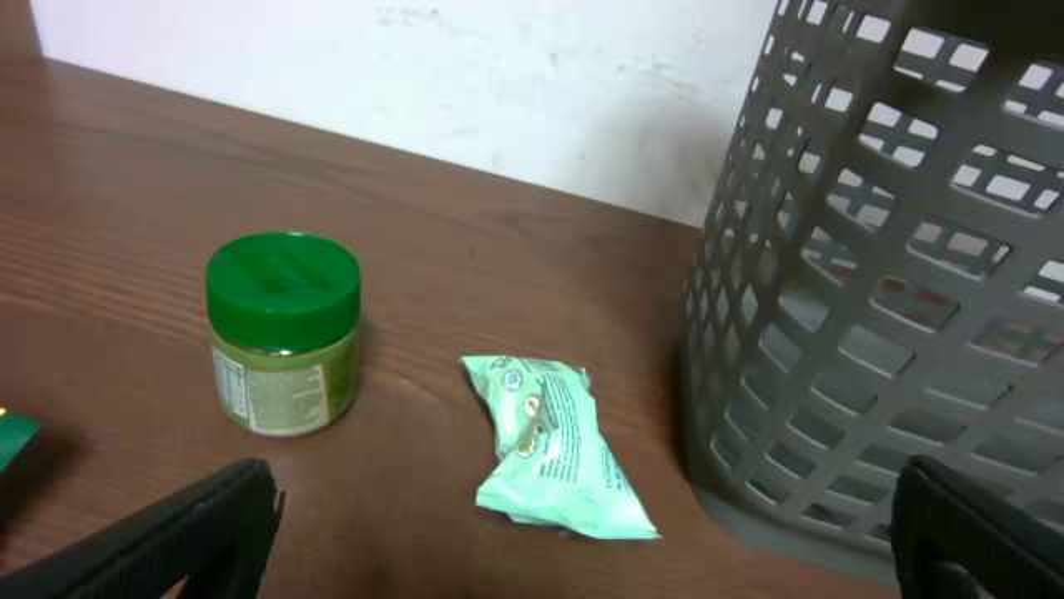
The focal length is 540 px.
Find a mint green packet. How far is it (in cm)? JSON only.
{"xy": [549, 448], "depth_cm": 24.6}
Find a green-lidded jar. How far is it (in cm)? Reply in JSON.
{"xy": [285, 333], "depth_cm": 22.9}
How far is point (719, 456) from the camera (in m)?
0.283
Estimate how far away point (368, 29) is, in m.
0.533
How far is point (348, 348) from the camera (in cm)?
26.1
